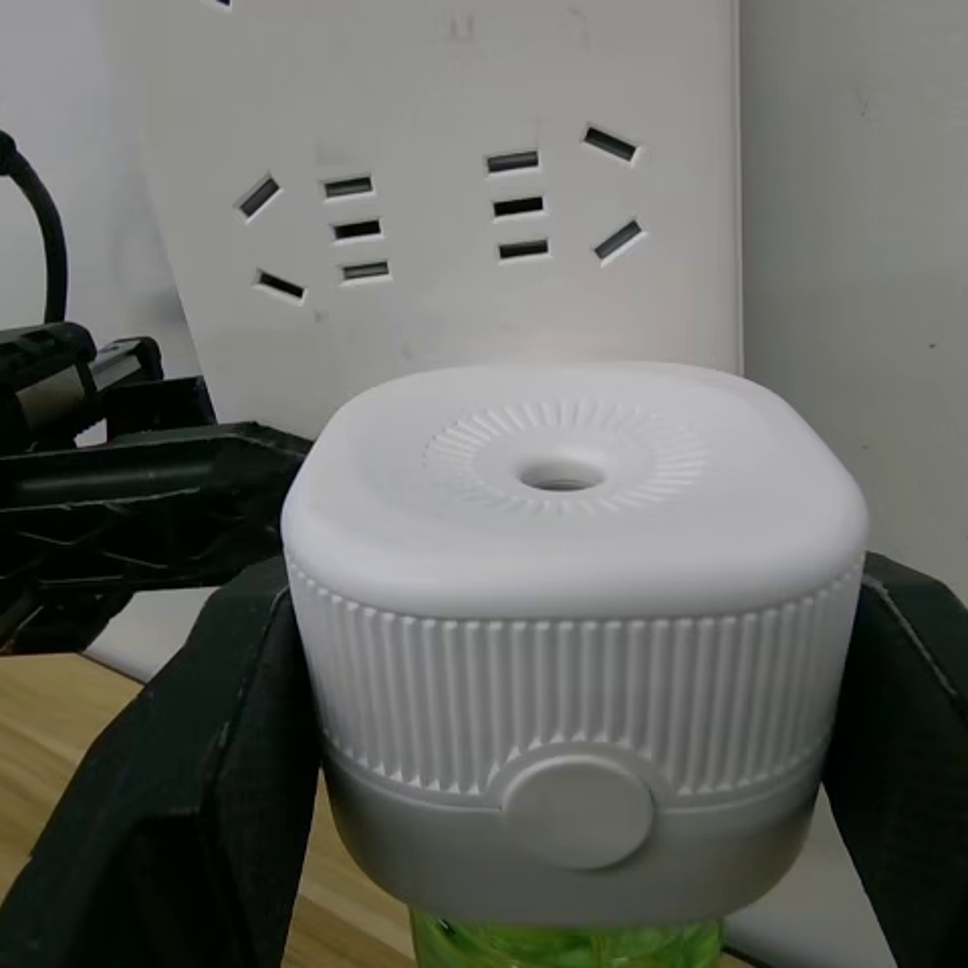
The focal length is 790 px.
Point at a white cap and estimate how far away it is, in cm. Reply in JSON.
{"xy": [577, 575], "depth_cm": 6.3}
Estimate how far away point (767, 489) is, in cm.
7.3
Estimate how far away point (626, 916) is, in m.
0.074
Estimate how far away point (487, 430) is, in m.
0.092
